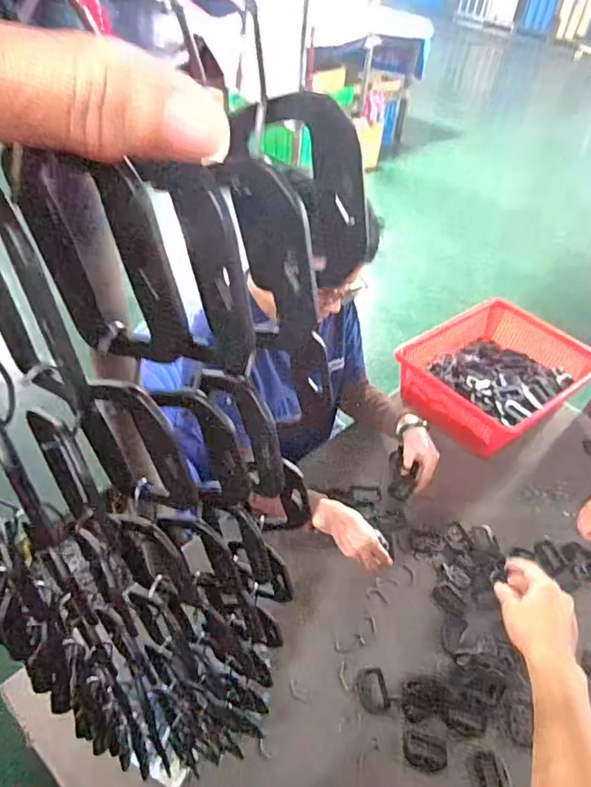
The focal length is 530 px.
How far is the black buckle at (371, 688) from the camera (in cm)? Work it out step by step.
Endpoints: (364, 668), (379, 714)
Real size ≈ 7.3 cm
Apparent size = √((379 - 364)² + (714 - 668)²) = 48 px
Depth = focal length · real size / apparent size = 530 · 7.3 / 48 = 80.6 cm
